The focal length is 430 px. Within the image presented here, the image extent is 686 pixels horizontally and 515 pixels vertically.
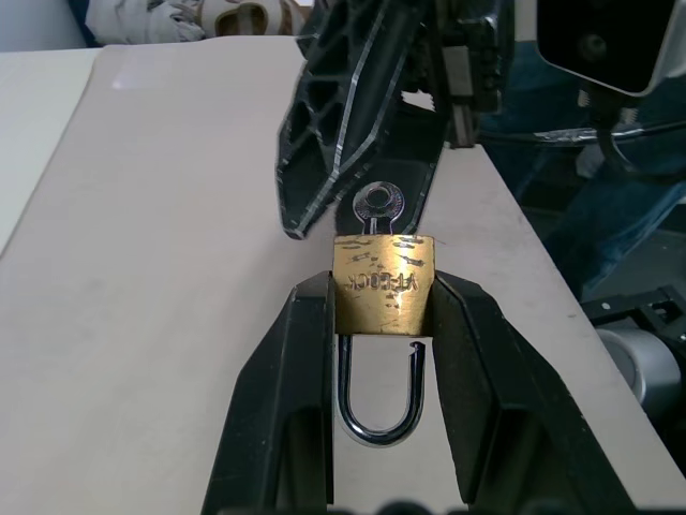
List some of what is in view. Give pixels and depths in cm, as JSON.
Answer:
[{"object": "brass padlock", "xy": [382, 283], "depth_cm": 9.6}]

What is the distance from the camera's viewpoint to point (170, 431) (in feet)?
0.64

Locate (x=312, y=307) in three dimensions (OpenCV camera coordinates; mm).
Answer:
(-6, 9, 82)

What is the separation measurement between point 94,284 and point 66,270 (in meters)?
0.03

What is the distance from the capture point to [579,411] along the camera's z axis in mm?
62

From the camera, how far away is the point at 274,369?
0.07 metres

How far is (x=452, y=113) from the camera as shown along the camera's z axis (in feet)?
0.47

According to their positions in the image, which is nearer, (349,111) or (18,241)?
(349,111)

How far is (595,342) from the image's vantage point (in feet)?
0.78

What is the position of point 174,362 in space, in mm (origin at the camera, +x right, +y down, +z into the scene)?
(-87, 53, 218)

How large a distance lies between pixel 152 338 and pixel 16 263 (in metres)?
0.12

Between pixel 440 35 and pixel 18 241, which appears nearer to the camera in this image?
pixel 440 35

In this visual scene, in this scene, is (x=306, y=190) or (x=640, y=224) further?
(x=640, y=224)

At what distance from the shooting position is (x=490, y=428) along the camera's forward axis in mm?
64

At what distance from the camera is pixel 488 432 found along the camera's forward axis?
64 millimetres

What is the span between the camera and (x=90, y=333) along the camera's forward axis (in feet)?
0.76

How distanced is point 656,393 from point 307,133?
0.32 m

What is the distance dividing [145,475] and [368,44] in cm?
19.0
